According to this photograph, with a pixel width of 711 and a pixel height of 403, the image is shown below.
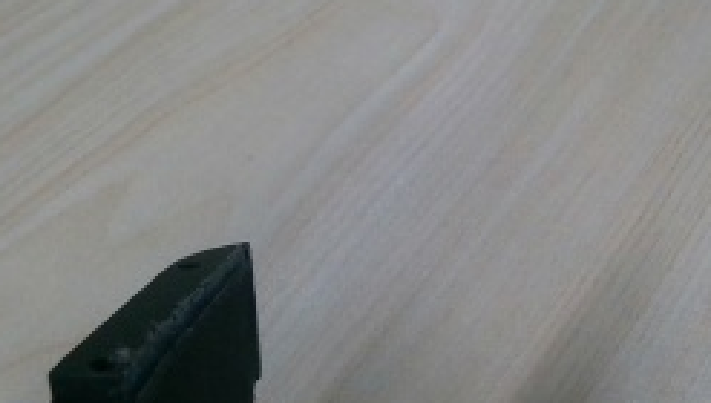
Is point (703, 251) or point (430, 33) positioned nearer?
point (703, 251)

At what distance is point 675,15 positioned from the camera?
0.170m

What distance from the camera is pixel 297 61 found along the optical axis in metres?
0.168

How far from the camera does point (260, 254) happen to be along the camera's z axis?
5.61 inches

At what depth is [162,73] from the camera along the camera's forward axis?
0.553 feet

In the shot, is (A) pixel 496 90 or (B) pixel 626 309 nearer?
(B) pixel 626 309

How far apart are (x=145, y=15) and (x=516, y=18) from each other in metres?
0.100

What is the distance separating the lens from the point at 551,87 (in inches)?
6.28

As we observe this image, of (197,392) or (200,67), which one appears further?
(200,67)

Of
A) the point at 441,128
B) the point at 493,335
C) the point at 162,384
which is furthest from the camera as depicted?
the point at 441,128

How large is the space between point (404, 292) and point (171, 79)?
0.082 metres

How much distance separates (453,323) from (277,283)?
0.039 meters

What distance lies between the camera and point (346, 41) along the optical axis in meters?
0.170

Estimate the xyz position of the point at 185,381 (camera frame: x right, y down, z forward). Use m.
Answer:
(-0.019, 0.021, 0.074)

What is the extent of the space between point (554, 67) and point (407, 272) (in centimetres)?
7.0

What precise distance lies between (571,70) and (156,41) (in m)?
0.109

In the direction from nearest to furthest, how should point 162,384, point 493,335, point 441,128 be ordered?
point 162,384
point 493,335
point 441,128

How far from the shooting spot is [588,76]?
161 mm

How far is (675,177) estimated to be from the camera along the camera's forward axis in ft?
0.475

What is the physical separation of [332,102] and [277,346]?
63 mm

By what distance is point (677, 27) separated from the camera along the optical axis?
0.551 feet

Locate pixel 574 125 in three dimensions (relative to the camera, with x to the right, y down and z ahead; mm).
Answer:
(55, -19, 154)

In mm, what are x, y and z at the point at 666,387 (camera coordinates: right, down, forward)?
(65, 39, 121)
